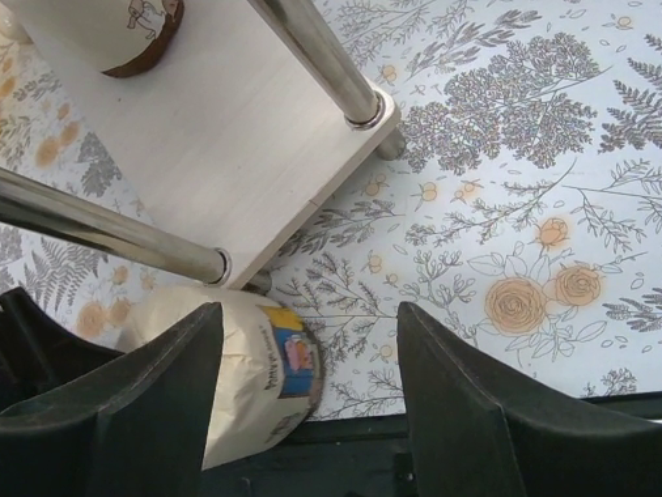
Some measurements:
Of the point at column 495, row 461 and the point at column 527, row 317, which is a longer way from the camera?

point at column 527, row 317

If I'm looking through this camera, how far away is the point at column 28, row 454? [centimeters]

4.9

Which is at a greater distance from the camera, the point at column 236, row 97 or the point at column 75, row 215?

point at column 236, row 97

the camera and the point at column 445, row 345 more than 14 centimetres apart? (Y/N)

N

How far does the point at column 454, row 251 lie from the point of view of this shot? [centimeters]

38.0

